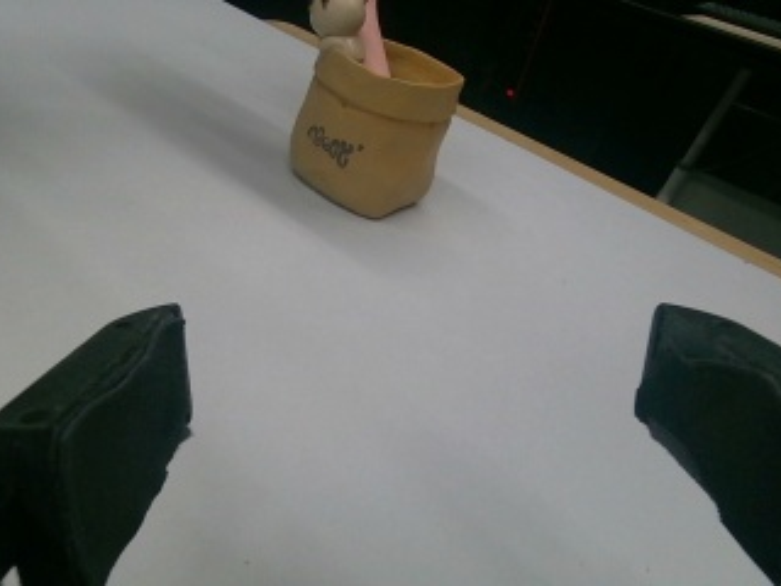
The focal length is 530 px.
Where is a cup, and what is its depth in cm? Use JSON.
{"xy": [372, 128], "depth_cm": 26.6}
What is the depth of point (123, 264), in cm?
22.1
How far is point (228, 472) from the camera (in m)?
0.159
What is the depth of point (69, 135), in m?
0.295
